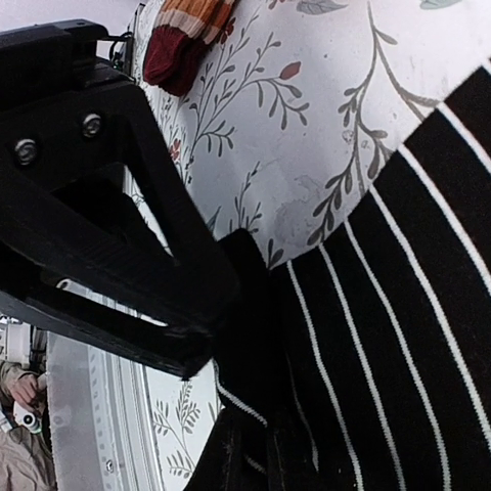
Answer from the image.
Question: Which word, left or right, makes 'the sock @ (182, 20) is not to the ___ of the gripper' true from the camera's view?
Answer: right

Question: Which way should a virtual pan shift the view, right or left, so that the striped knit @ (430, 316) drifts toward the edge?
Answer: left

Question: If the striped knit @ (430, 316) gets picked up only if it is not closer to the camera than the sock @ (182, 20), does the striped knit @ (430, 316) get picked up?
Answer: no

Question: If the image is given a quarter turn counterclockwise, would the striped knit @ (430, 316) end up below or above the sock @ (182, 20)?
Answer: above

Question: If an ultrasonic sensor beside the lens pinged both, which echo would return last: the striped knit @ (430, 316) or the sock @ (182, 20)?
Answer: the sock

